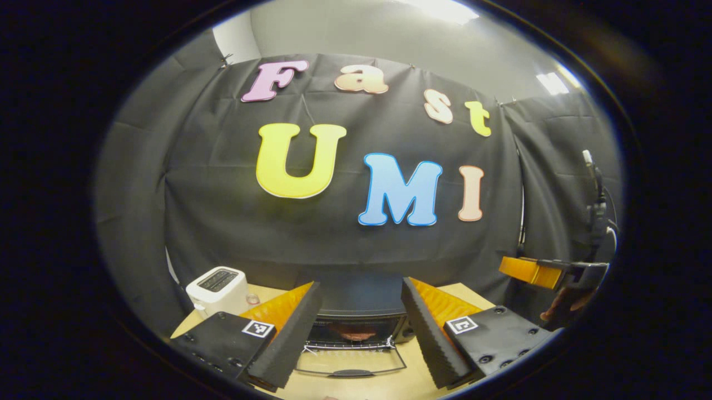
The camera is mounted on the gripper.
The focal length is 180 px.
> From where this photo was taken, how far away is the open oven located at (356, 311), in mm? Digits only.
325
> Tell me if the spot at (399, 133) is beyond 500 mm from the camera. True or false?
True
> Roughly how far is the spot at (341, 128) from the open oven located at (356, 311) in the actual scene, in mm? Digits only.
672
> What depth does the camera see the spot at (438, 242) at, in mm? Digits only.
746
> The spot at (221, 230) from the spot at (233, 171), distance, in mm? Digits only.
275
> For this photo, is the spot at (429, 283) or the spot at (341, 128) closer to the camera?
spot at (341, 128)
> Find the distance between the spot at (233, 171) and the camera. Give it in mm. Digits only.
566
